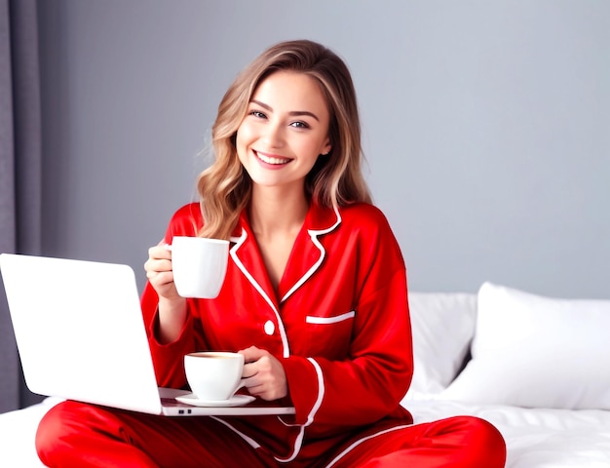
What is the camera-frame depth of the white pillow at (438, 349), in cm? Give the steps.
Opposite edges: (438, 293), (438, 393)
Actual size parallel to the image plane: about 30.3 cm
Size in the image = 393 - 293 = 100 px
Focal length: about 890 px
Distance = focal length * actual size / size in the image = 890 * 30.3 / 100 = 269.7 cm
